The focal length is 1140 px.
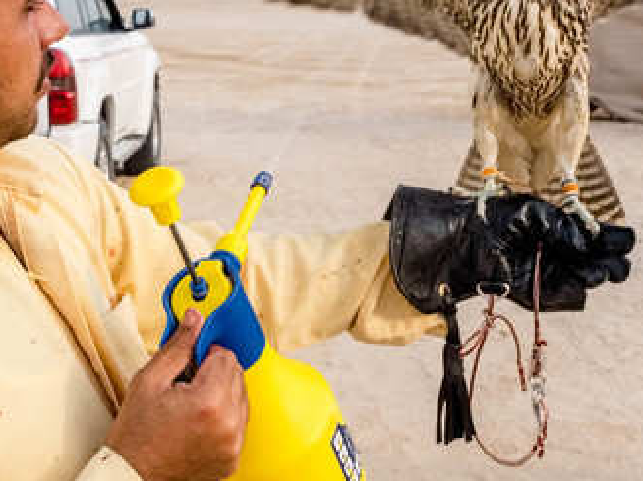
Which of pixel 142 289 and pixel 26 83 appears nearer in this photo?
pixel 26 83

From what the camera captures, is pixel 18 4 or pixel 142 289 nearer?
pixel 18 4

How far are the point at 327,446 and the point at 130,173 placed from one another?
8880 millimetres

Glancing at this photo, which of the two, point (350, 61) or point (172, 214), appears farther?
point (350, 61)

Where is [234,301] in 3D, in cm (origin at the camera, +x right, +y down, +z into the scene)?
(-10, 7, 131)

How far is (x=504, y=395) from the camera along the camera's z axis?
16.6ft

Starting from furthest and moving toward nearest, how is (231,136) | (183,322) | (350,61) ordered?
(350,61) > (231,136) > (183,322)

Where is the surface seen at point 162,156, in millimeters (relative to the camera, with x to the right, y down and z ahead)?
(-1559, -827, 11084)

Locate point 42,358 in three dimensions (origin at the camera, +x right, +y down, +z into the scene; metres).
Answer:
(-0.32, 0.14, 1.31)

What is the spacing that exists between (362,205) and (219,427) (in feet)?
24.9

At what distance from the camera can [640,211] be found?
882 cm

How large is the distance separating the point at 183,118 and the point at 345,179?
4469mm

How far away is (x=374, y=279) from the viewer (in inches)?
72.6

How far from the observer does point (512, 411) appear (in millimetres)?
4868

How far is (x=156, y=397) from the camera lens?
1223 mm

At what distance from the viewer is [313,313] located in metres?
1.81

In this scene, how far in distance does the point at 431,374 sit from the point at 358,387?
382mm

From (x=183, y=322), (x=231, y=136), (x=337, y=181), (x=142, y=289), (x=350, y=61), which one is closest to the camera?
(x=183, y=322)

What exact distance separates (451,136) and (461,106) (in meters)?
2.47

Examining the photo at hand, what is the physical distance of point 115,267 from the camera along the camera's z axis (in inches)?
67.4

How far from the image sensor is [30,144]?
1.69 meters

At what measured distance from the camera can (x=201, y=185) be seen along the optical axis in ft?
31.4

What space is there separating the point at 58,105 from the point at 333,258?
4.87m
